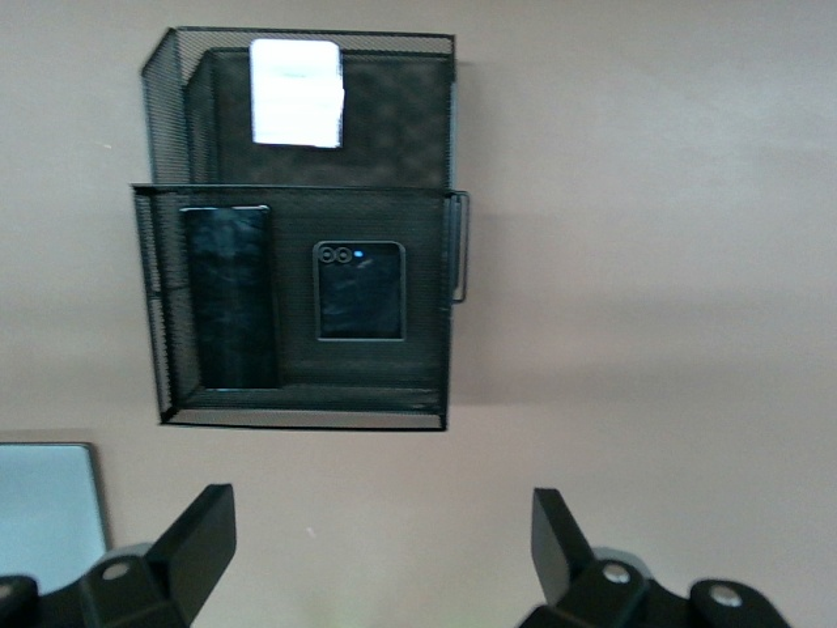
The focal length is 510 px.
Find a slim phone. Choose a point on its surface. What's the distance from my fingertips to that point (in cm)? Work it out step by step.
Where the fingertips would meet: at (388, 500), depth ≈ 16.4 cm
Slim phone: at (358, 275), depth ≈ 40.8 cm
Forward = object depth - fingertip depth = 40.8 - 16.4 = 24.4 cm
Right of the fingertips ≈ -4.0 cm
Down from the fingertips ≈ -9.2 cm
Straight-line distance = √(forward² + right² + down²) = √(24.4² + (-4.0)² + (-9.2)²) = 26.4 cm
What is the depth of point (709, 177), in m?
0.528
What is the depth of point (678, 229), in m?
0.540
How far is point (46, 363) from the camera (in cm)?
57.5
